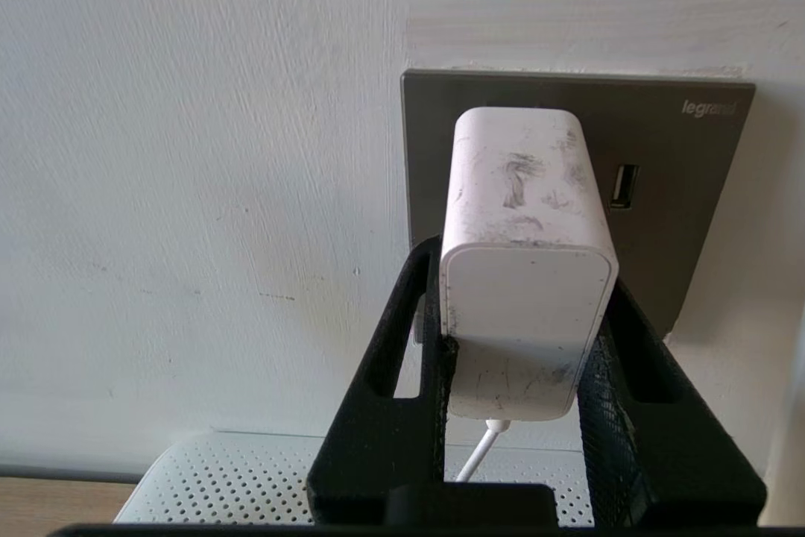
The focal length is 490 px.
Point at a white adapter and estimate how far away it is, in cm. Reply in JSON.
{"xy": [527, 259], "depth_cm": 9.0}
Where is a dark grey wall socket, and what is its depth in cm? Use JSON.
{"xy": [663, 124], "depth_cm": 13.0}
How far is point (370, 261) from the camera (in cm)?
17.1
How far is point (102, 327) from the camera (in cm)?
19.7
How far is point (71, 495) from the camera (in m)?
0.23
